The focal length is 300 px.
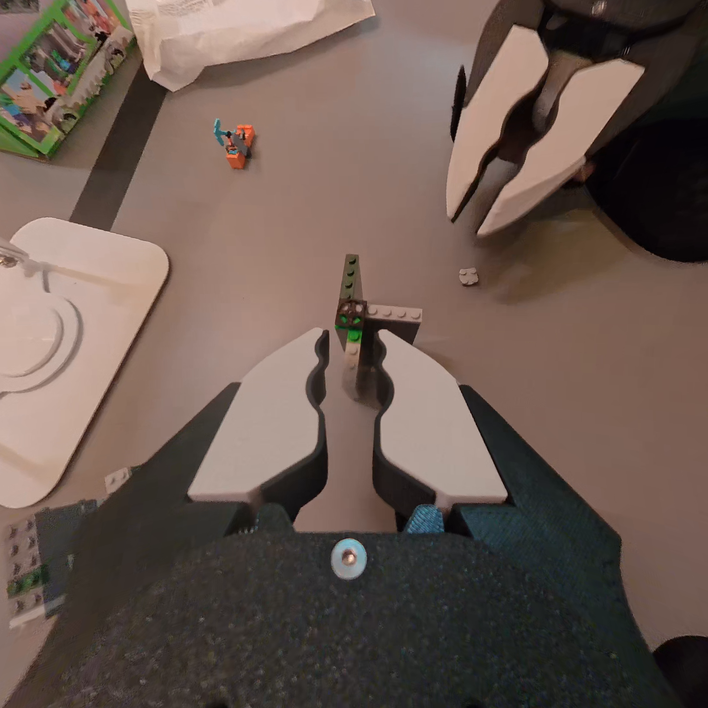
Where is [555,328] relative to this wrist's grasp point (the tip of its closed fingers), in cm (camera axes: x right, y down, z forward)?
(15.3, -1.0, 8.0)

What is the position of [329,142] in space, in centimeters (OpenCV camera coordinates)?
(-2.4, -20.5, 28.9)

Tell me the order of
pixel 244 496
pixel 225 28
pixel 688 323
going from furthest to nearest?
1. pixel 225 28
2. pixel 688 323
3. pixel 244 496

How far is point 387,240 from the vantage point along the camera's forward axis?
0.839 feet

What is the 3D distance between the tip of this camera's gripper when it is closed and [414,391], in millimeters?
60

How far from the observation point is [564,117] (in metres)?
0.148

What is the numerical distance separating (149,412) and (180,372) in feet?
0.121

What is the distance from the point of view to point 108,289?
258mm

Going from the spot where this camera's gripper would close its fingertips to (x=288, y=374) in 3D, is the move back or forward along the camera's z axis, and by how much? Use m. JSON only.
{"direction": "back", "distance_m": 0.046}

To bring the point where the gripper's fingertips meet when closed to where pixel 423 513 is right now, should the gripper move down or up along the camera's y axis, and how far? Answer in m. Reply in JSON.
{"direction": "down", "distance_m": 0.041}

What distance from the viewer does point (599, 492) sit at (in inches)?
7.58

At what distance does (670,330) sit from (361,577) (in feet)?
0.952

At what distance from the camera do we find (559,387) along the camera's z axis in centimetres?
21.2

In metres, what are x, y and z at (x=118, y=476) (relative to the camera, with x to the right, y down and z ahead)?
(-0.158, 0.083, 0.200)

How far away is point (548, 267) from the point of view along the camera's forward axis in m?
0.237

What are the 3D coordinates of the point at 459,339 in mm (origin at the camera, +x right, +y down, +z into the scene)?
(81, -11, 228)

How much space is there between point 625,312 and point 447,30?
34.4 centimetres

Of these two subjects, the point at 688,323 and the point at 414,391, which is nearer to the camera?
the point at 414,391

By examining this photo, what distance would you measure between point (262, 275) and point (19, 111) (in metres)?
0.285

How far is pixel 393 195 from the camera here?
0.268m

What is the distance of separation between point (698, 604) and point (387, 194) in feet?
1.150

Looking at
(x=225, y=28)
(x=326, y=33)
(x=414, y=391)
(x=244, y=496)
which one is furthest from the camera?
(x=326, y=33)

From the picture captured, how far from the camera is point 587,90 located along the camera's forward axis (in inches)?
5.68

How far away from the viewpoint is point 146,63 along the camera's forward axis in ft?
1.037

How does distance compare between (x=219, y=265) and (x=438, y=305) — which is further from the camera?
(x=219, y=265)

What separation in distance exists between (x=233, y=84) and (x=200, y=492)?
0.423 meters

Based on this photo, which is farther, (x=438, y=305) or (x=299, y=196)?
(x=299, y=196)
